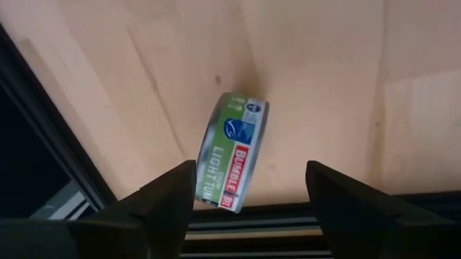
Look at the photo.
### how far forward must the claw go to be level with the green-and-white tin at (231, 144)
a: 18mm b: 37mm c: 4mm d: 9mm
b

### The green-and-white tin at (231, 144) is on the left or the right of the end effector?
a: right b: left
b

